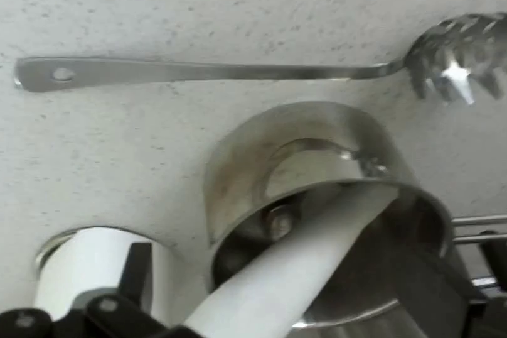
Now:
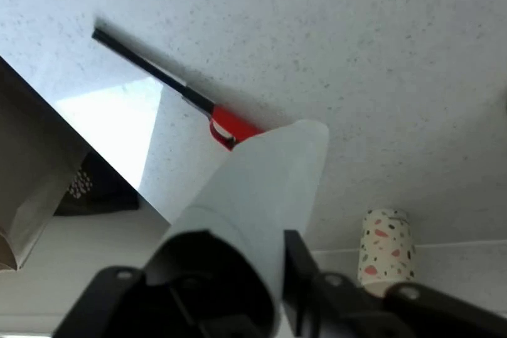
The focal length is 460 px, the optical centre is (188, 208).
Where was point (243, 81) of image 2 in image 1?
out of view
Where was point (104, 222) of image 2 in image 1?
out of view
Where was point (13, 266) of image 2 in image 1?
out of view
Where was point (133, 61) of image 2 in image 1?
out of view
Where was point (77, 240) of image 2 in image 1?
out of view
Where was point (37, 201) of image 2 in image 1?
out of view
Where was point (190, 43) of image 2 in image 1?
out of view
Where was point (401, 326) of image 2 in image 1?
on the gripper
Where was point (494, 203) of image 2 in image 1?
out of view
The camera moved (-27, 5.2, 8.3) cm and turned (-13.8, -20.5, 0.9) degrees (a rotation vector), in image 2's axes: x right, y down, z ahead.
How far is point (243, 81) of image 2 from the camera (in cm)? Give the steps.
Same point in image 1: out of view, so can't triangulate
Depth ≈ 45.1 cm
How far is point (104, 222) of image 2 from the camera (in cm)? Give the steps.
Same point in image 1: out of view, so can't triangulate
Depth ≈ 101.9 cm
